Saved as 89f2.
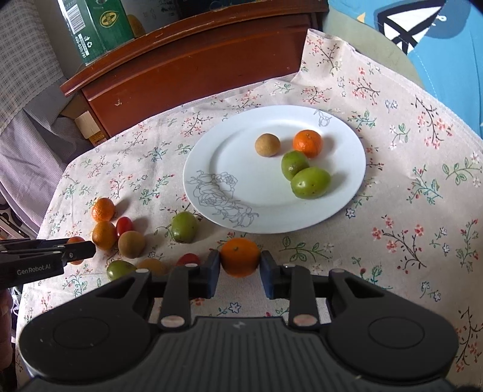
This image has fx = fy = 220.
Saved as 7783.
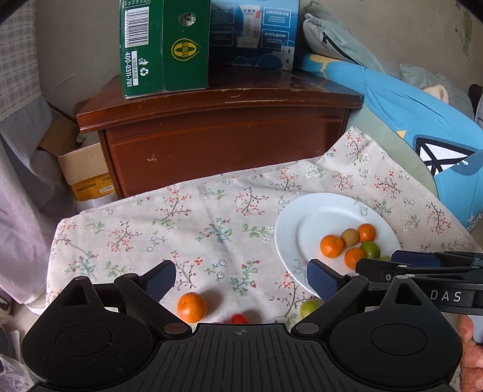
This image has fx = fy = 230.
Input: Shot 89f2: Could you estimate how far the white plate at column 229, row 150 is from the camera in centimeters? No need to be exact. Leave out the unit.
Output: 28
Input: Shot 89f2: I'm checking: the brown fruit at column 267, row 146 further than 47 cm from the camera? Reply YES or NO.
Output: NO
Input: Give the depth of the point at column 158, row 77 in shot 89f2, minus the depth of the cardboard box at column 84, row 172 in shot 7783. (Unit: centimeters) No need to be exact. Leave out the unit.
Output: -6
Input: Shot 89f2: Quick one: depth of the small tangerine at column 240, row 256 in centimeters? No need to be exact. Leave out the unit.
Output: 13
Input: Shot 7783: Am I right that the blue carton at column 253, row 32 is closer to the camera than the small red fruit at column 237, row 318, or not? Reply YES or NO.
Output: NO
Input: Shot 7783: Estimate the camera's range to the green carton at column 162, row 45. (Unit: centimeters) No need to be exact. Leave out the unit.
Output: 21
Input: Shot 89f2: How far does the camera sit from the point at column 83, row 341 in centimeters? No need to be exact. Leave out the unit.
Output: 4
